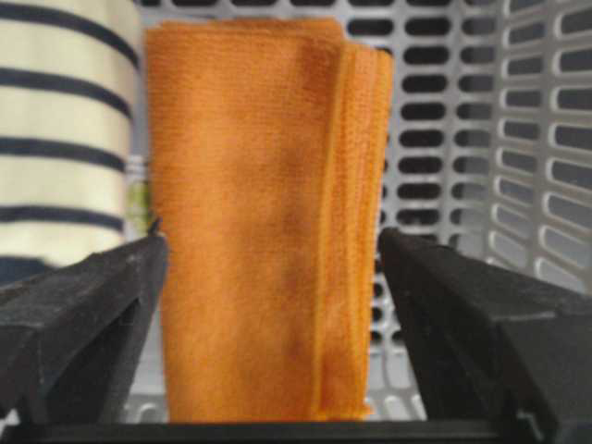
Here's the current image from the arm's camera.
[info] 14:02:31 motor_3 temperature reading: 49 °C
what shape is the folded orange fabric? it's roughly a long rectangle.
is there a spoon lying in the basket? no, there isn't
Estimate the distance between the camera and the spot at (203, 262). 21.3 cm
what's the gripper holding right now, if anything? nothing that i can see
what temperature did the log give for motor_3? the log gave 49 °c for motor_3.
